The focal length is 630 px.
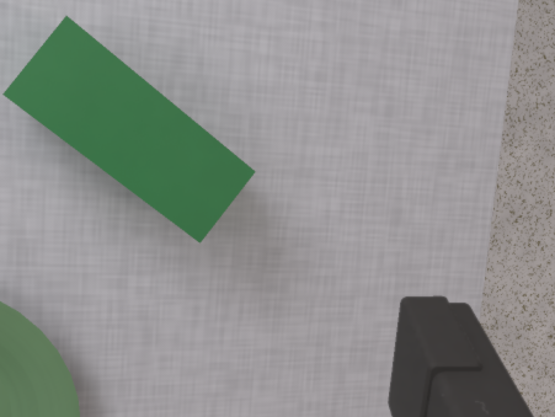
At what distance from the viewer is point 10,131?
0.318 m

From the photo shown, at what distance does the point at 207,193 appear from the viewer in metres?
0.297

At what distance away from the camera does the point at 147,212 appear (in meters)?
0.347

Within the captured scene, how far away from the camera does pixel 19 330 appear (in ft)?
1.042

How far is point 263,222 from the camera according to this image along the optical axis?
14.56 inches

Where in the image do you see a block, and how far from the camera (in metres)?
(129, 129), 0.281 metres

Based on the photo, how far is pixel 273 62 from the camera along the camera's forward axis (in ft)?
1.172

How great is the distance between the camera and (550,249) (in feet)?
5.021

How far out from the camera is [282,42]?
14.06 inches
